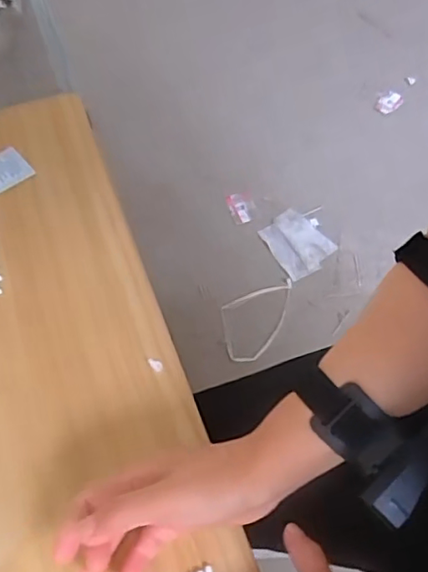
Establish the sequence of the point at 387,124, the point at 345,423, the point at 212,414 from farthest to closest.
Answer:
the point at 387,124 > the point at 212,414 > the point at 345,423

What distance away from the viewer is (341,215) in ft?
4.031

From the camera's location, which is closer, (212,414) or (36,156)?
(212,414)

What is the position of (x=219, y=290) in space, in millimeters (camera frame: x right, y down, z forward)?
(17, 7, 1107)

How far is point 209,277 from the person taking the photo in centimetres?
112.4

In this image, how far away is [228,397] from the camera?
0.496 meters

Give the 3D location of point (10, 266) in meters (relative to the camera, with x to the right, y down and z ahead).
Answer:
(-0.175, -0.017, 0.522)

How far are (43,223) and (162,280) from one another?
0.562 meters

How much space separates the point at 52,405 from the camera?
1.452ft

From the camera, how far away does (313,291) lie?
1093 mm

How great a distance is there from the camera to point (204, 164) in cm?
153.0

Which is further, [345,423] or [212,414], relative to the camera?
[212,414]

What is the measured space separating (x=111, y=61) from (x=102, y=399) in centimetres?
116.4

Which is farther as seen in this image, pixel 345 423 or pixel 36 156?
pixel 36 156

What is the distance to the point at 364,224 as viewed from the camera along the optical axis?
122.9 cm

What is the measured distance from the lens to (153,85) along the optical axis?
148.6 cm

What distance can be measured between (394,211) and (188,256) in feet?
1.574

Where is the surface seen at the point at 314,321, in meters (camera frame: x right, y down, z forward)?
(0.196, 0.066, 1.061)

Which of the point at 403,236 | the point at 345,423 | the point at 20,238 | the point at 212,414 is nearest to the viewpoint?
the point at 345,423

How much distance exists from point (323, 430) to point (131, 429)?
16.2 centimetres

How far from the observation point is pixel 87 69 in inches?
54.14

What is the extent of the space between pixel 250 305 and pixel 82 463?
704 millimetres

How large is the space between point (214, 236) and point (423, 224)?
1.562 ft
